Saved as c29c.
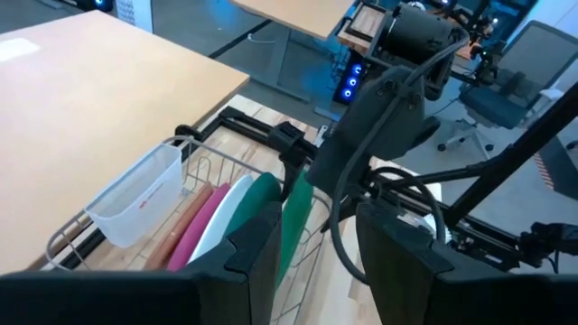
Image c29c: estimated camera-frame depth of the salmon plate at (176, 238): 47.3 cm
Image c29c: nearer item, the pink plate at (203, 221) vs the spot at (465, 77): the pink plate at (203, 221)
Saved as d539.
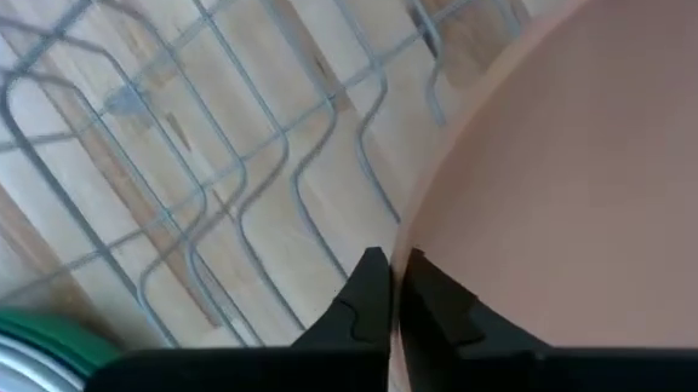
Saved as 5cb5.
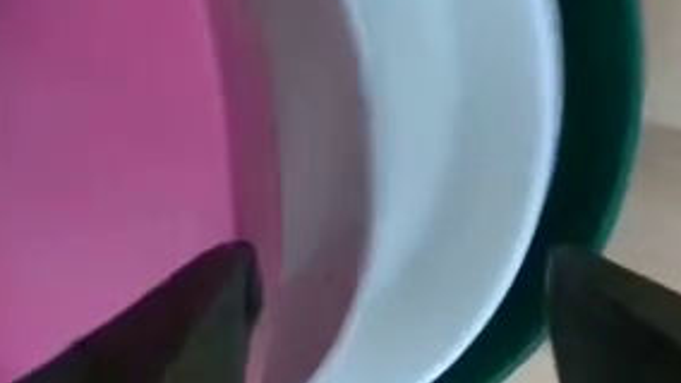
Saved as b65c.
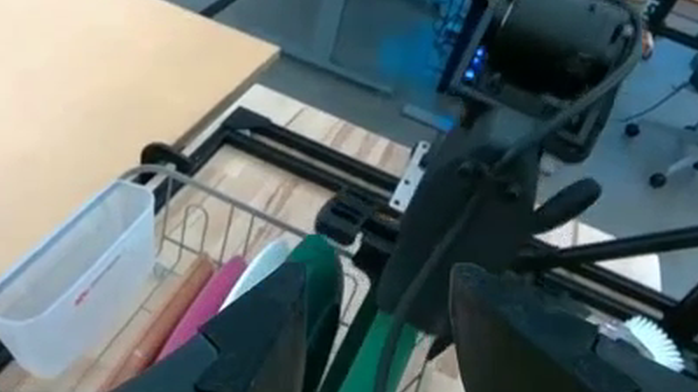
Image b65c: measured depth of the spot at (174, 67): 104.9 cm
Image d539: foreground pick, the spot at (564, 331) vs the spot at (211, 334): the spot at (564, 331)
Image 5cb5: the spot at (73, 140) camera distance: 20.3 cm
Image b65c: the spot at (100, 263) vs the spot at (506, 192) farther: the spot at (100, 263)
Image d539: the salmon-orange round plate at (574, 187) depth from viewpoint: 12.1 cm
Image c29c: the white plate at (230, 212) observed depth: 43.1 cm
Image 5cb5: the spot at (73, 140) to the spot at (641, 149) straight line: 15.5 cm
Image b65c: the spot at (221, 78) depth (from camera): 106.2 cm
